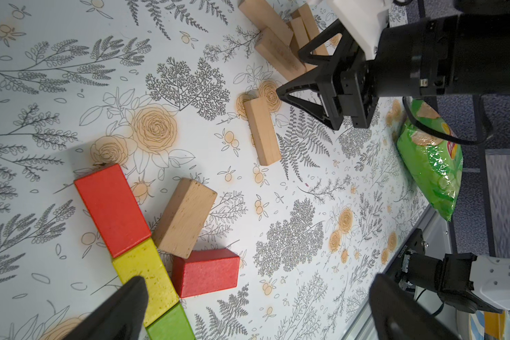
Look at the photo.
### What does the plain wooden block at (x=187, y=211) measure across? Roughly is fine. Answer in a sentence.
A grasp on the plain wooden block at (x=187, y=211) requires a jaw opening of about 4 centimeters.

